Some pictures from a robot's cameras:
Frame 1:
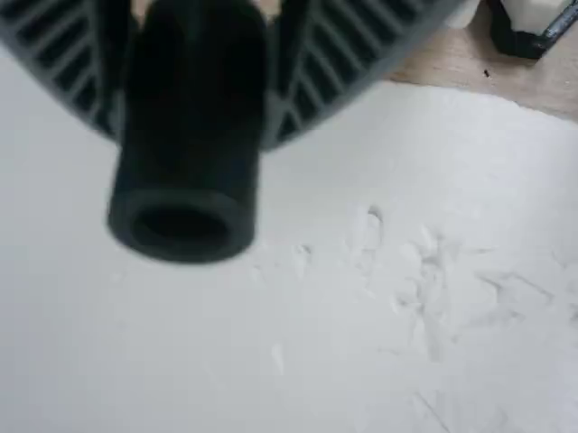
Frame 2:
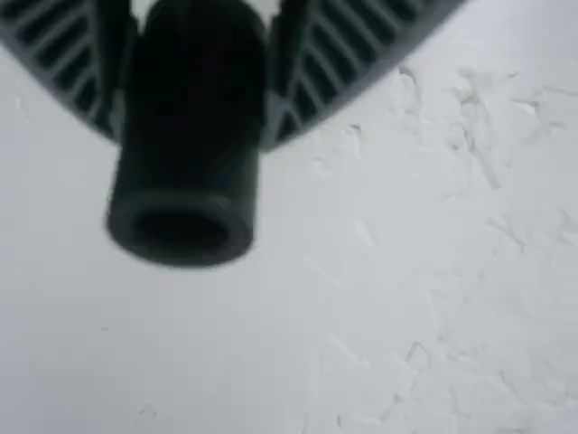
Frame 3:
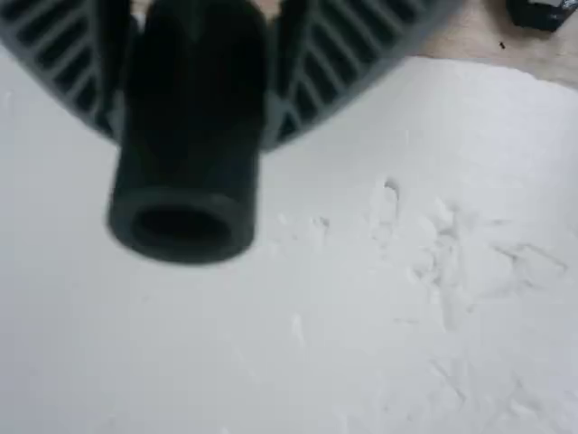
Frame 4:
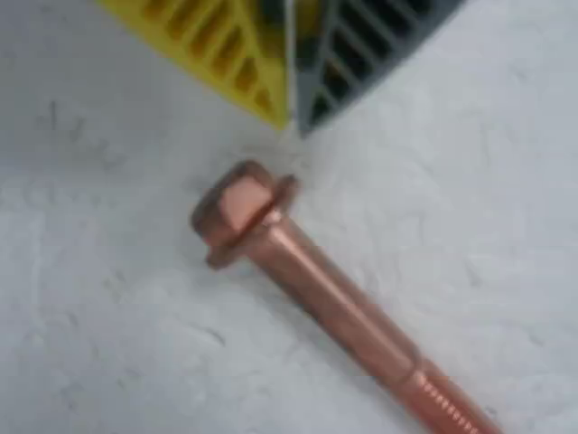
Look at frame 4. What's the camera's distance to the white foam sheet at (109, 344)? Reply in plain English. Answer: Depth: 149 millimeters.
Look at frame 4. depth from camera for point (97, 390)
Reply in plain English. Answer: The camera is 146 millimeters from point (97, 390).
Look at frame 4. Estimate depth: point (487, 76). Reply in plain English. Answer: 155 millimeters.
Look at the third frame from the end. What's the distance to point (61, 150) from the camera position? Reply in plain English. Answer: Its depth is about 244 millimeters.
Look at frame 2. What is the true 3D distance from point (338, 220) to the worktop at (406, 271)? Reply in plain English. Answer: Around 48 millimeters, point to point.
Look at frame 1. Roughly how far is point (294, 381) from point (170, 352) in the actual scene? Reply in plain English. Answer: ~75 millimeters
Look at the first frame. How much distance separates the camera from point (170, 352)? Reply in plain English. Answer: Depth: 241 millimeters.
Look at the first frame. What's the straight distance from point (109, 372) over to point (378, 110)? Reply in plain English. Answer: Looks like 213 millimeters.
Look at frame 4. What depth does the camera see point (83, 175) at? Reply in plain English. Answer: I'd say 157 millimeters.
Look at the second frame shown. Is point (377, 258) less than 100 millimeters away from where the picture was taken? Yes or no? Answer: no
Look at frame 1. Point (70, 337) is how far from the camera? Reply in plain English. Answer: I'd estimate 238 millimeters.
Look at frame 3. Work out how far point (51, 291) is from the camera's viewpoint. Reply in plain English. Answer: About 231 millimeters.
